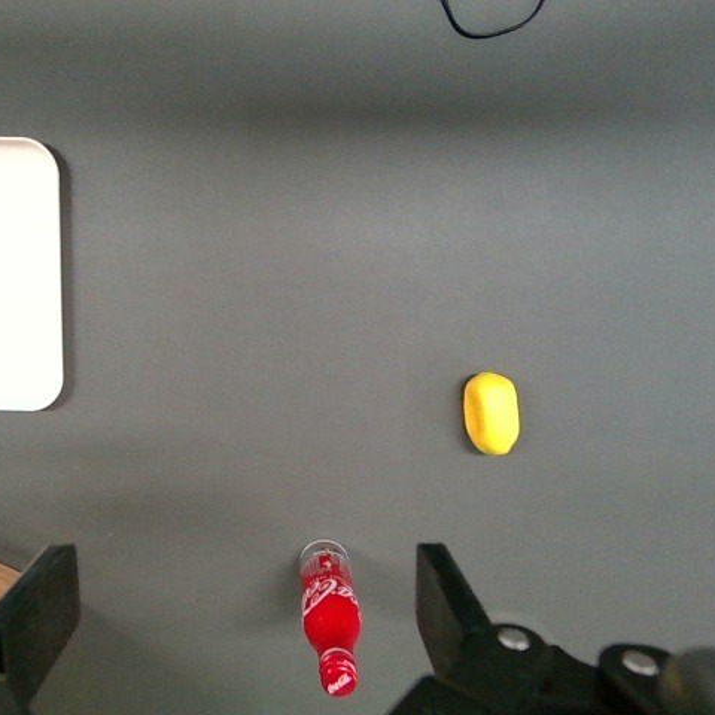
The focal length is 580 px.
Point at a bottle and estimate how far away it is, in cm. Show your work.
Position in the image: (329, 627)
Edge pixels: (302, 620), (360, 616)
Apparent size = √((360 − 302)² + (620 − 616)²) = 58 px
True size ≈ 5.0 cm
Depth = focal length × true size ÷ apparent size = 580 × 5.0 ÷ 58 = 50.0 cm
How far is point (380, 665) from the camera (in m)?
0.629
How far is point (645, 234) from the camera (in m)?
0.575
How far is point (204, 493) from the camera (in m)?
0.602
